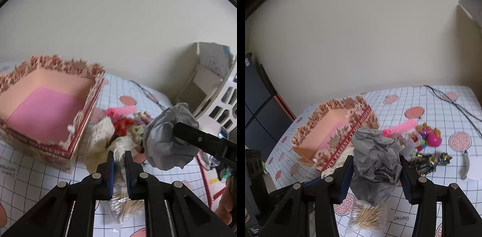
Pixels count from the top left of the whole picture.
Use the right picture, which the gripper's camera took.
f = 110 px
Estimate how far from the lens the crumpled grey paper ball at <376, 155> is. From the viewpoint of this photo, the crumpled grey paper ball at <376, 155> is 9.8 centimetres away.
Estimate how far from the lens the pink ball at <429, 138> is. From the viewpoint of this photo, the pink ball at <429, 138> is 22.4 centimetres away.
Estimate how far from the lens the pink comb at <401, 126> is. From the viewpoint of this photo, the pink comb at <401, 126> is 30.3 centimetres away.
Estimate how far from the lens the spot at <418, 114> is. From the viewpoint of this photo, the spot at <418, 114> is 33.8 centimetres away.
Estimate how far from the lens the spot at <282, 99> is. From the viewpoint of this photo, the spot at <282, 99> is 145.5 centimetres away.
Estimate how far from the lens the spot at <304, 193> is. From the viewpoint of this photo, the spot at <304, 193> is 6.0 centimetres away.
